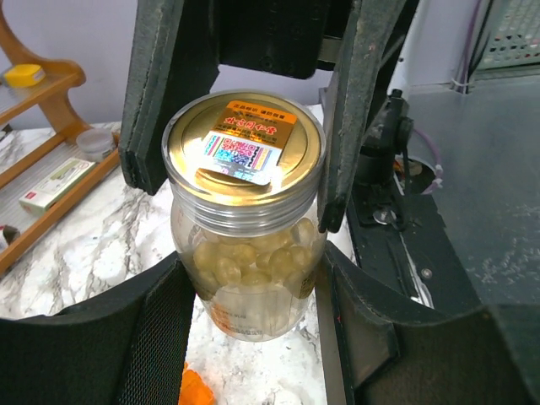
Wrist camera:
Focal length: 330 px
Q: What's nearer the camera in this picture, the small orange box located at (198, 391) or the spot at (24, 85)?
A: the small orange box located at (198, 391)
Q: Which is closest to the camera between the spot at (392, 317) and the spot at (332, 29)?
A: the spot at (392, 317)
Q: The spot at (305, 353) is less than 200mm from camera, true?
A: no
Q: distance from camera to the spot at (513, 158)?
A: roughly 529mm
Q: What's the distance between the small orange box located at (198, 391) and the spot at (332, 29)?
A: roughly 320mm
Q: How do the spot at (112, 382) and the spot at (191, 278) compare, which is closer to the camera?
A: the spot at (112, 382)
